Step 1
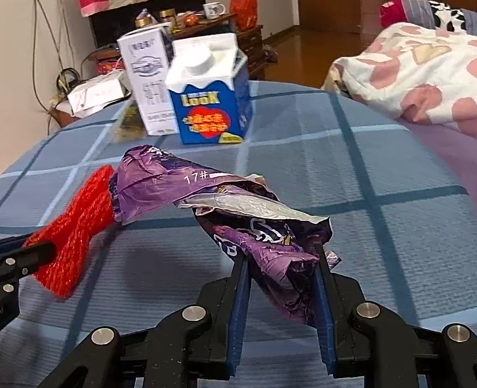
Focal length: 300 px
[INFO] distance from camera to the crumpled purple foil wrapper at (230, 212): 13.5 cm
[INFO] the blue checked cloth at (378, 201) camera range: 20.7 cm
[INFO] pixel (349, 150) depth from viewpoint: 26.2 cm
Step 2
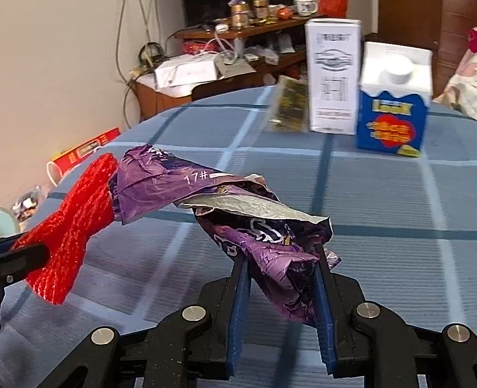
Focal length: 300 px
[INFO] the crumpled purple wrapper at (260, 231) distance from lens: 12.6 cm
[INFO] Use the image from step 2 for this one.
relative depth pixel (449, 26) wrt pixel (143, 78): 85.7 cm
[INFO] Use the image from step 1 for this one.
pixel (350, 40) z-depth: 302.6 cm
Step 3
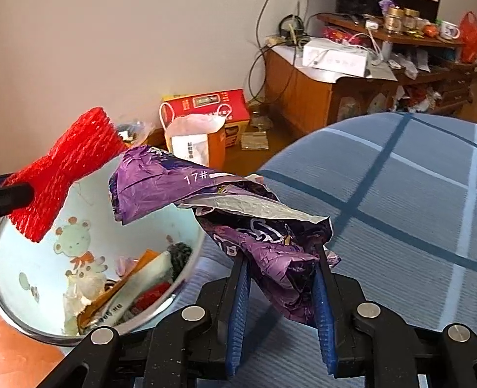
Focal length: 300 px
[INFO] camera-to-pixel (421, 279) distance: 18.4 cm
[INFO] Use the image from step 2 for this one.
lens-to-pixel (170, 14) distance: 138.6 cm
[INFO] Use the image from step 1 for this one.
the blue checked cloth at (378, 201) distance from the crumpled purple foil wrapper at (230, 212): 12.8 cm
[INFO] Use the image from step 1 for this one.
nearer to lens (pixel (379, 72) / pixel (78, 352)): Pixel (78, 352)
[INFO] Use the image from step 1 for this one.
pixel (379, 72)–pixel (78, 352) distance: 68.0 cm
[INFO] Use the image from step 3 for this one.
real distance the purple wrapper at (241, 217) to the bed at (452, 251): 18.7 cm
